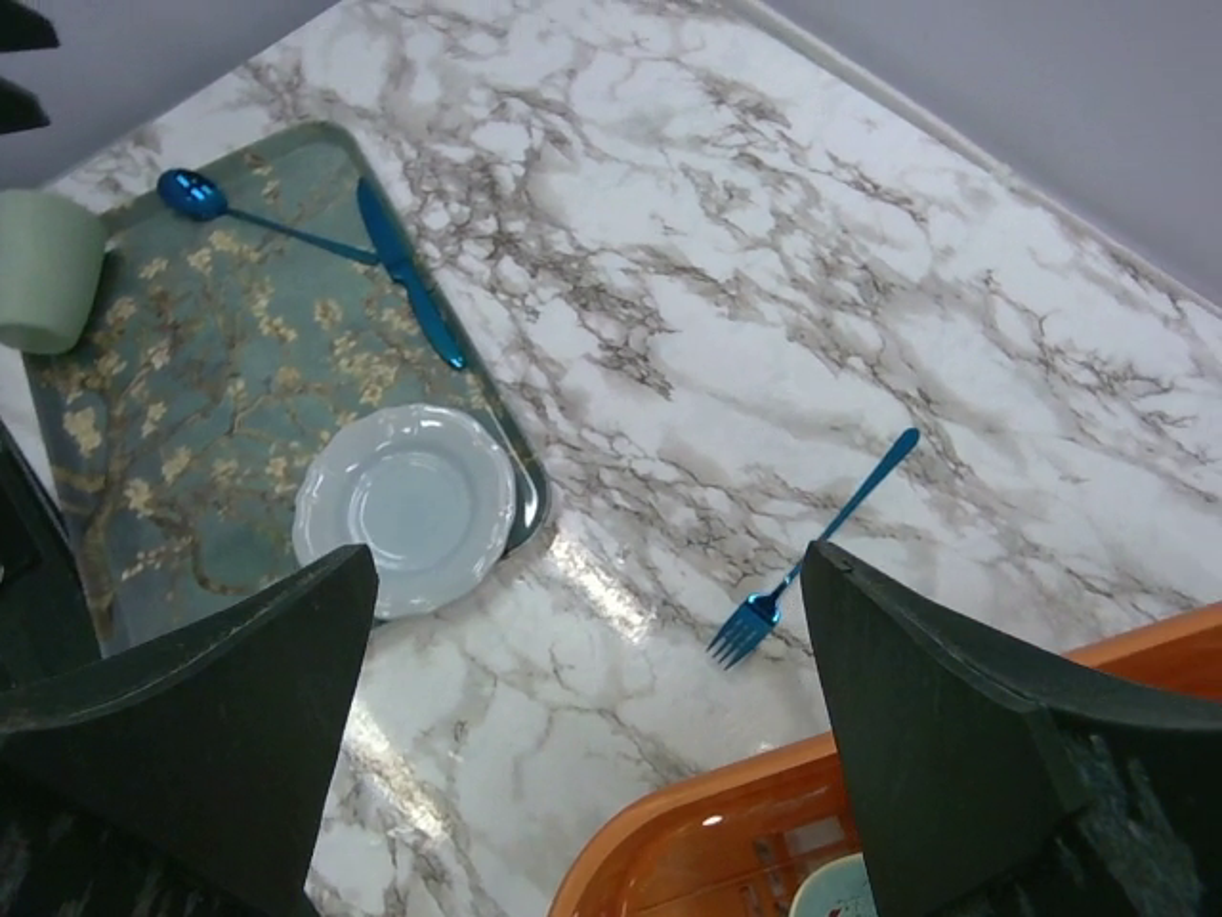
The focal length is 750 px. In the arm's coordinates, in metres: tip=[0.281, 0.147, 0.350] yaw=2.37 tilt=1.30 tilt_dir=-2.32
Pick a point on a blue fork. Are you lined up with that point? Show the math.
Blue fork: pixel (757, 616)
Going straight down, the gripper lands at: (640, 725)
Offset right in the picture ~ 0.074 m
Offset up in the picture ~ 0.064 m
Picture right, in the arm's axes = (cos(yaw), sin(yaw)) = (cos(2.37), sin(2.37)) = (-0.717, 0.697)
Picture up, in the arm's axes = (-sin(yaw), cos(yaw)) = (-0.697, -0.717)
Move = offset right * picture right + offset up * picture up = 0.074 * (-0.717, 0.697) + 0.064 * (-0.697, -0.717) = (-0.098, 0.006) m
Target = tip + move = (0.281, 0.147) + (-0.098, 0.006) = (0.183, 0.153) m
Length of the move = sqrt((-0.098)**2 + 0.006**2) = 0.098 m
Lined up (within 0.02 m)? 0.098 >= 0.02, so no
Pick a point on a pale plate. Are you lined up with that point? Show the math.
Pale plate: pixel (413, 482)
Going straight down, the gripper lands at: (640, 725)
Offset right in the picture ~ -0.152 m
Offset up in the picture ~ 0.158 m
Picture right, in the arm's axes = (cos(yaw), sin(yaw)) = (cos(2.37), sin(2.37)) = (-0.717, 0.697)
Picture up, in the arm's axes = (-sin(yaw), cos(yaw)) = (-0.697, -0.717)
Move = offset right * picture right + offset up * picture up = -0.152 * (-0.717, 0.697) + 0.158 * (-0.697, -0.717) = (-0.001, -0.219) m
Target = tip + move = (0.281, 0.147) + (-0.001, -0.219) = (0.280, -0.072) m
Length of the move = sqrt((-0.001)**2 + (-0.219)**2) = 0.219 m
Lined up (within 0.02 m)? 0.219 >= 0.02, so no
